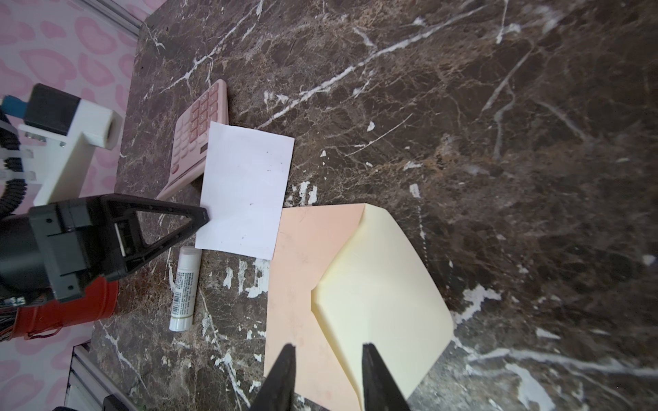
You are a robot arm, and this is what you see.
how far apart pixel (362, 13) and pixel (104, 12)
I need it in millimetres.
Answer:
About 680mm.
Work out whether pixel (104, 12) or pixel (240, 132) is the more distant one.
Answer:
Farther: pixel (104, 12)
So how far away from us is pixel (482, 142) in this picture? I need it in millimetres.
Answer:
It's roughly 162mm from the lens.
